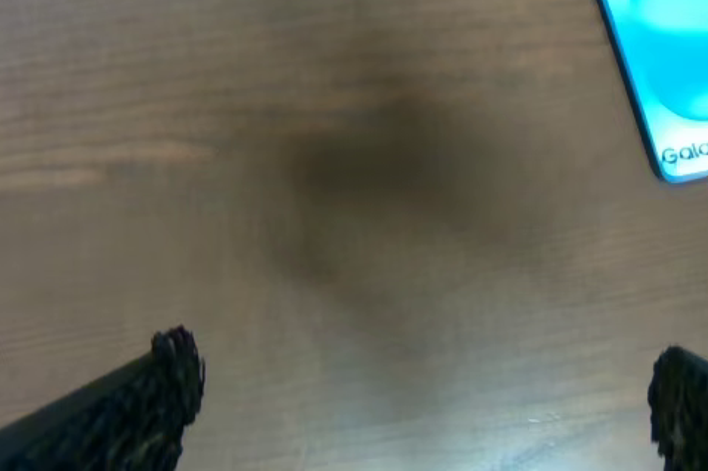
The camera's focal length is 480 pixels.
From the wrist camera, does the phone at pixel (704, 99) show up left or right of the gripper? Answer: Right.
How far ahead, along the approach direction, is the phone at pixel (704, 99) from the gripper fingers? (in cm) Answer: Around 18.9 cm.
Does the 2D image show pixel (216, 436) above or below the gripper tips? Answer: Below.
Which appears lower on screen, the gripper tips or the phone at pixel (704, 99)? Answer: The gripper tips.
